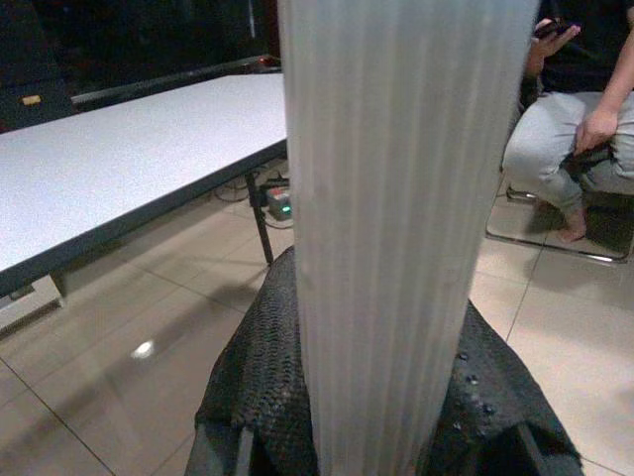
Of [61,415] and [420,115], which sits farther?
[61,415]

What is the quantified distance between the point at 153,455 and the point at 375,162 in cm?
102.9

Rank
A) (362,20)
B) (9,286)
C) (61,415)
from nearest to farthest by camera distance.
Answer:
(362,20) < (9,286) < (61,415)

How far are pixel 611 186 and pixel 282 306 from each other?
4.257ft

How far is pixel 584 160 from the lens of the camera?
115.2cm

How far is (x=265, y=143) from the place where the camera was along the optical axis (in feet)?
1.83

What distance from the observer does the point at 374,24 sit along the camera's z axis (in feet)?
0.15

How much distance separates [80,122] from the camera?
2.797 ft

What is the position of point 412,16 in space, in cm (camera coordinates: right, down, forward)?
(1.1, -2.6, 4.6)

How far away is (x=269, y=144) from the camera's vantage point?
552mm

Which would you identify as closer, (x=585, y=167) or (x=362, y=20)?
(x=362, y=20)

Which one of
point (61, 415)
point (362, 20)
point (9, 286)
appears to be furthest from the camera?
point (61, 415)

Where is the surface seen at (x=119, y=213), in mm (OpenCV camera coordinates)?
(-211, -25, 418)

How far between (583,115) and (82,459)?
5.112ft

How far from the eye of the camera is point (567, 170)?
1.18 metres

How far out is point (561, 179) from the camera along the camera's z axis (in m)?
1.15

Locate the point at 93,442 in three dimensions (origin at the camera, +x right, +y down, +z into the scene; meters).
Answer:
(-0.526, 0.476, 0.920)

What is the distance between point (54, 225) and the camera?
0.40m

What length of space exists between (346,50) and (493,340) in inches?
2.13

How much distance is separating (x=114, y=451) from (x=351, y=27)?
109.4cm

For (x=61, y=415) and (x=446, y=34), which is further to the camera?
(x=61, y=415)

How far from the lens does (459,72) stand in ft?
0.16
